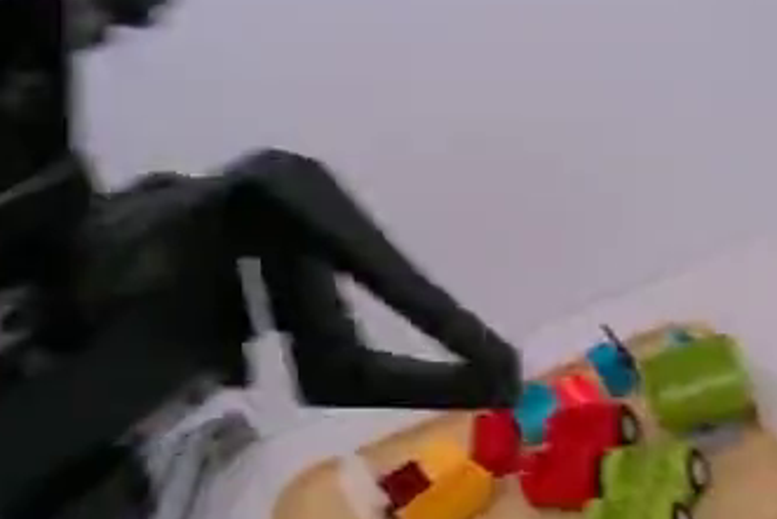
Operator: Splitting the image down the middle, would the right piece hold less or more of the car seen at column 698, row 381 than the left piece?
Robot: more
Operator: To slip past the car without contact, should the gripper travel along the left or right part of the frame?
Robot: left
